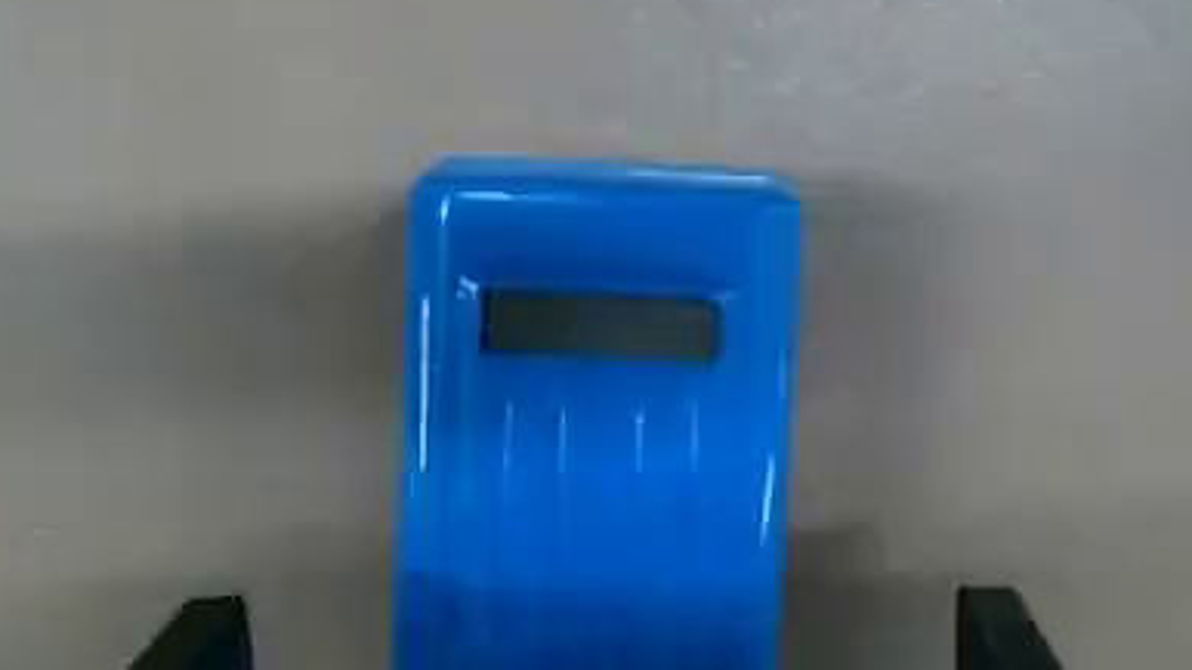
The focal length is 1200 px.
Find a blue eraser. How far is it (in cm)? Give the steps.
Location: (603, 313)
Edge pixels: (399, 535), (782, 550)
Apparent span = √((782 − 399)² + (550 − 535)²) = 383 px
True span ≈ 4.9 cm
Depth = focal length × true span ÷ apparent span = 1200 × 4.9 ÷ 383 = 15.4 cm
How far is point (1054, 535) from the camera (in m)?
0.185
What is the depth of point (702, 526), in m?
0.151
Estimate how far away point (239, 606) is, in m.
0.139
